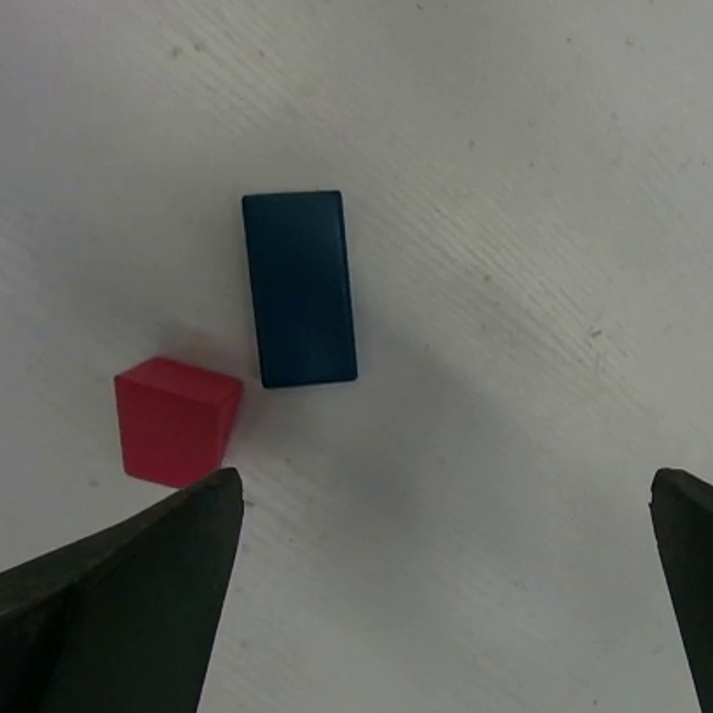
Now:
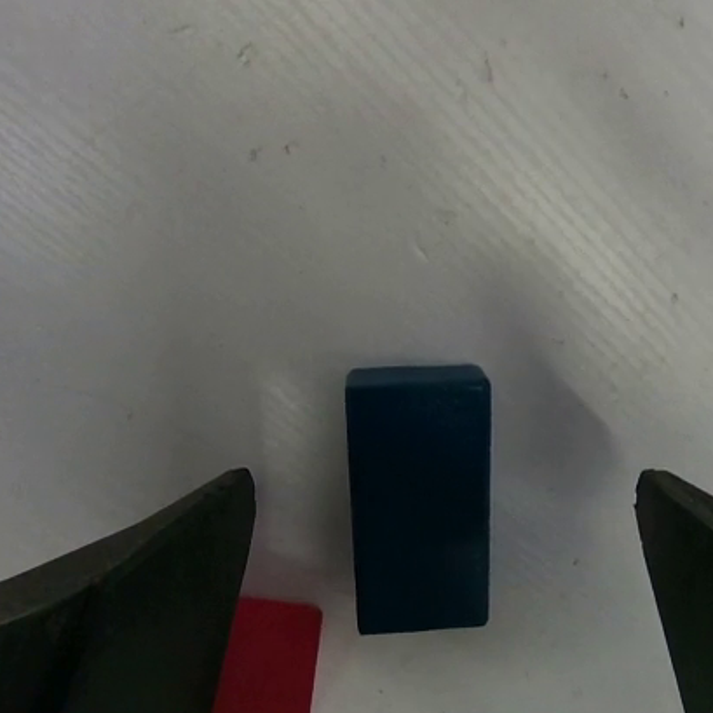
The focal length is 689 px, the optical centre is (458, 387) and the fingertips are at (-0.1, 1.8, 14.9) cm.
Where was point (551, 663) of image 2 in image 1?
[411, 410]
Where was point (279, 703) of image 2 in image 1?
[200, 446]
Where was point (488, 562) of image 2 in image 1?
[354, 335]
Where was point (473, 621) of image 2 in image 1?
[346, 377]
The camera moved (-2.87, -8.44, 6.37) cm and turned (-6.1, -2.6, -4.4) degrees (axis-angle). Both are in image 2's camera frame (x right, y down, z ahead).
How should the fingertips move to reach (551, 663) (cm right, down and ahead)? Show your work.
In image 1: (411, 410)
Lens distortion: small
With the camera's turn undone = (411, 410) rotated by (6.1, 2.6, 4.4) degrees = (443, 334)
Disparity in y = 334 - 663 = -329 px
Pixels from centre = 334 - 387 = -53 px
Depth = (focal length * move down - pixels from centre * move ahead) / disparity = (689 * (-8.44) - (-53) * 6.37) / (-329) = (-5815.16 - (-337.61)) / (-329) = -5477.55 / (-329) = 16.6 cm
Right of the camera = (x - centre x) * depth / focal length = (551 - 458) * 16.6 / 689 = 2.2 cm
Down from the camera = (y - centre y) * depth / focal length = (663 - 387) * 16.6 / 689 = 6.6 cm
Offset = (right, down, depth) - fingertips = (2.2, 6.6, 16.6) - (-0.1, 1.8, 14.9) = (2.3, 4.8, 1.7) cm
Would closing now pinch that exact spot? no
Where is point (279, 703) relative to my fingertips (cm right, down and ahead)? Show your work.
In image 1: (200, 446)
Lens distortion: small
With the camera's turn undone = (200, 446) rotated by (6.1, 2.6, 4.4) degrees = (235, 354)
Disparity in y = 354 - 703 = -349 px
Pixels from centre = 354 - 387 = -33 px
Depth = (focal length * move down - pixels from centre * move ahead) / disparity = (689 * (-8.44) - (-33) * 6.37) / (-349) = (-5815.16 - (-210.21)) / (-349) = -5604.95 / (-349) = 16.1 cm
Right of the camera = (x - centre x) * depth / focal length = (279 - 458) * 16.1 / 689 = -4.2 cm
Down from the camera = (y - centre y) * depth / focal length = (703 - 387) * 16.1 / 689 = 7.4 cm
Offset = (right, down, depth) - fingertips = (-4.2, 7.4, 16.1) - (-0.1, 1.8, 14.9) = (-4.1, 5.6, 1.2) cm
Would closing now pinch that exact spot? no
